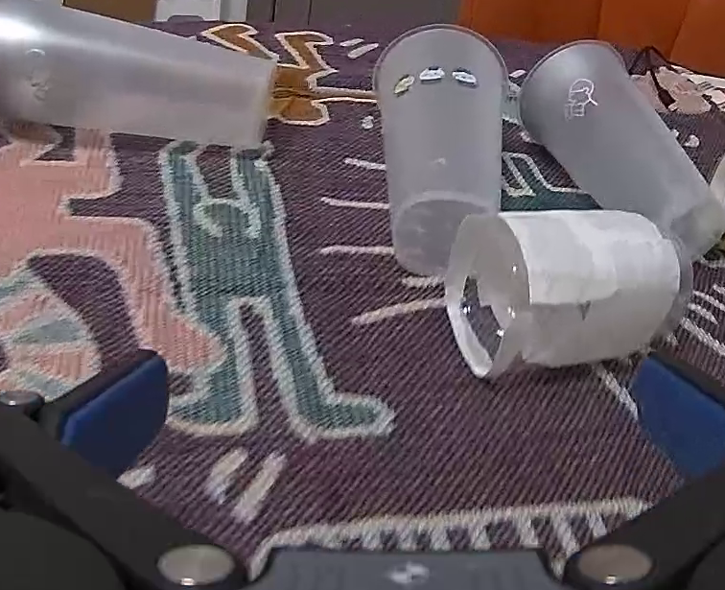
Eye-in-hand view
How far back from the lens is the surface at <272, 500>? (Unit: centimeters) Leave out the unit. 24.9
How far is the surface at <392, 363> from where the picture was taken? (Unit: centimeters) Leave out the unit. 30.9
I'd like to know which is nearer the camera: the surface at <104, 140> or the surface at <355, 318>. surface at <355, 318>
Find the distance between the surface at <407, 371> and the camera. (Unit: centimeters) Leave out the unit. 30.7
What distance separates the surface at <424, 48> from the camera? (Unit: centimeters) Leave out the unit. 40.2
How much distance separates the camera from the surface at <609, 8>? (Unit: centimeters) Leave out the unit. 89.1
